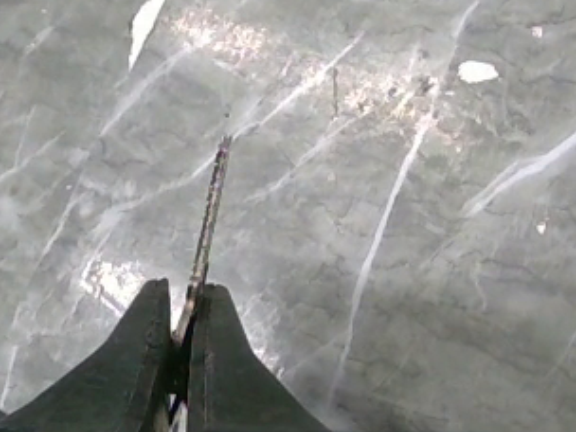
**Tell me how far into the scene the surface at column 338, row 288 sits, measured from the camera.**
7.0 in.

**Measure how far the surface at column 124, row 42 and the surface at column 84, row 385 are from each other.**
5.2 in.

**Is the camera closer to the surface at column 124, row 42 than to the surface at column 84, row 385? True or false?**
False.

